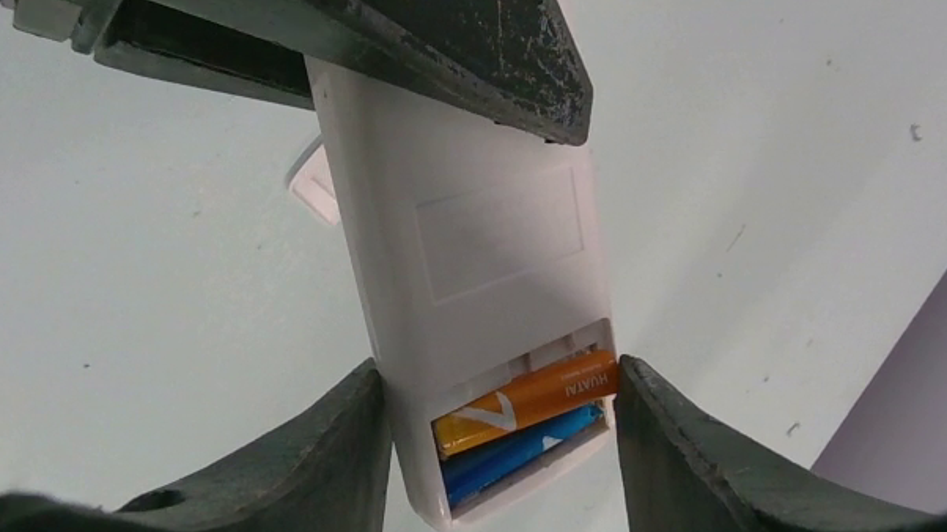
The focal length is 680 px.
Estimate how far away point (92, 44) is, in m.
0.107
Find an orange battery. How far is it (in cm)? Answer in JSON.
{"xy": [548, 391], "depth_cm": 13.8}
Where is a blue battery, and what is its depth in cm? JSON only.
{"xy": [474, 469], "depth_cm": 13.6}
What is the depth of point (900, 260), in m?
0.612
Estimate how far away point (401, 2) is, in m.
0.098
